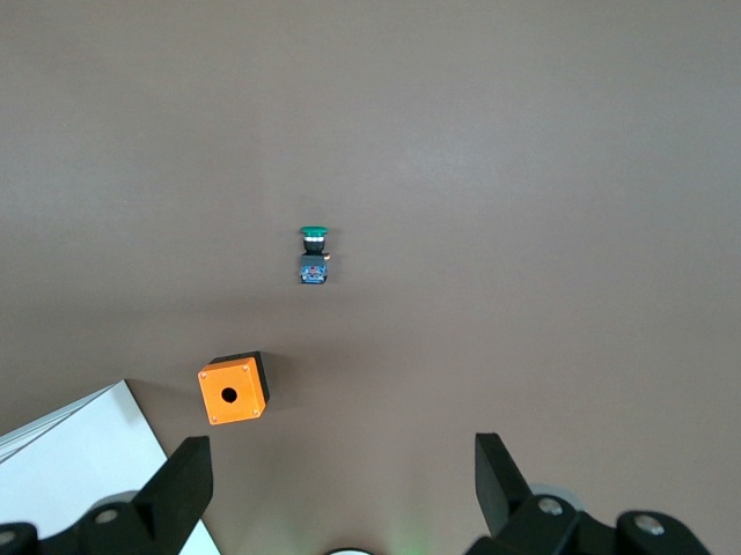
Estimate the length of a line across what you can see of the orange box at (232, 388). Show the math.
Real size ≈ 8.5 cm
Endpoints: (203, 395), (265, 381)
Apparent size = √((265 - 203)² + (395 - 381)²) = 64 px
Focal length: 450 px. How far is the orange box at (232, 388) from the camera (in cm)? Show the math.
Distance from the camera = focal length × real size / apparent size = 450 × 8.5 / 64 = 59.8 cm
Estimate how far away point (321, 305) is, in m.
0.66
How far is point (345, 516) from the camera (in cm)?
71.0
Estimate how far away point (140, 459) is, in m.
0.63
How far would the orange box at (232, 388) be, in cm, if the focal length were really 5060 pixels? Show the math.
Distance from the camera = focal length × real size / apparent size = 5060 × 8.5 / 64 = 672.0 cm
